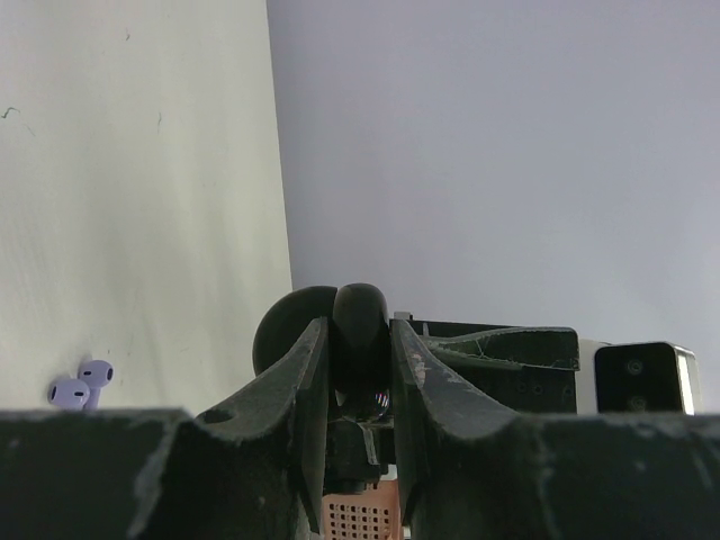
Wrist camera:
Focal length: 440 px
Query: Give the depth of pixel [236, 61] relative to the camera.
a. 496 mm
b. 299 mm
Result: a
Query: Give the depth of pixel [695, 422] relative to the camera.
a. 99 mm
b. 49 mm
c. 34 mm
d. 69 mm
Result: c
Query: Would you say pixel [430, 210] or pixel [378, 372] is farther from the camera?
a. pixel [378, 372]
b. pixel [430, 210]
Result: b
